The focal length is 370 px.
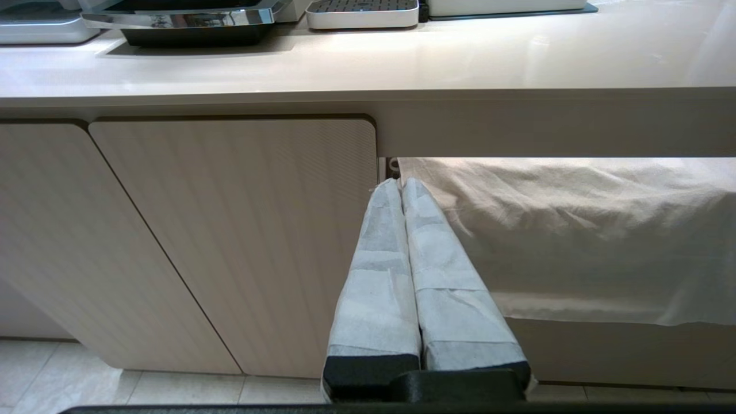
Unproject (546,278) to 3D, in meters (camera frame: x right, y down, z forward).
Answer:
(0.382, 0.145, 0.804)

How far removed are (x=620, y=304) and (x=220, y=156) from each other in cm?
83.0

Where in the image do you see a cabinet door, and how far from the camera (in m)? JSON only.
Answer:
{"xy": [230, 241], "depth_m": 0.670}

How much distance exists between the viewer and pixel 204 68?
0.54m

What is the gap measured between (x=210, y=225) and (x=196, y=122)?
208 millimetres

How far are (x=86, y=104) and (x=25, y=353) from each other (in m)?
1.21

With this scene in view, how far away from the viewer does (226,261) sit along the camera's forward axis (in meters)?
0.71

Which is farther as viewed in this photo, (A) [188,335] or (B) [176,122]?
(A) [188,335]

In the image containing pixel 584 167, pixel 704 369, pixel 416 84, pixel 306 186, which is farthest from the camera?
pixel 704 369

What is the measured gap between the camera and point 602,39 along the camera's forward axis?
0.56 m

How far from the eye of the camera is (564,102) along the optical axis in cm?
46.1

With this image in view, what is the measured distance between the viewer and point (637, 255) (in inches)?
29.98

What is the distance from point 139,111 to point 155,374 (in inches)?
37.79

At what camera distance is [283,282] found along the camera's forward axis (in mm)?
750

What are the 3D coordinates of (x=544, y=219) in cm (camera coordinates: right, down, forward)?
(35.9, 1.7, 76.4)

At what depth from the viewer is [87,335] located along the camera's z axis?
3.310ft

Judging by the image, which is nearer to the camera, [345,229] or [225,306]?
[345,229]

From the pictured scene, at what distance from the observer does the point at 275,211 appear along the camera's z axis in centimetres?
60.9
